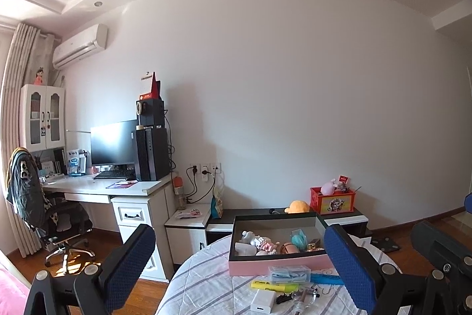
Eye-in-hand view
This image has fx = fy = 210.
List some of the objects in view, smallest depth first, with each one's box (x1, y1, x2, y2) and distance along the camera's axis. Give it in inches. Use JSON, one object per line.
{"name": "white power adapter", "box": [250, 289, 276, 314], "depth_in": 12.8}
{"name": "yellow highlighter", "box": [251, 280, 299, 293], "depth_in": 14.5}
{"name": "clear plastic case", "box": [269, 265, 311, 284], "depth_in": 14.8}
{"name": "pink box", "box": [229, 212, 332, 276], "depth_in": 25.7}
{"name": "white desk", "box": [42, 175, 176, 282], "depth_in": 46.8}
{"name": "black computer tower", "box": [133, 125, 171, 181], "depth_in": 52.2}
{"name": "black computer tower", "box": [136, 98, 165, 128], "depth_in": 52.3}
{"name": "orange plush toy", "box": [284, 200, 310, 213], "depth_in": 53.8}
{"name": "red toy box", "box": [310, 187, 355, 215], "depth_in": 55.4}
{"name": "black computer monitor", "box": [91, 119, 138, 166], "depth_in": 59.3}

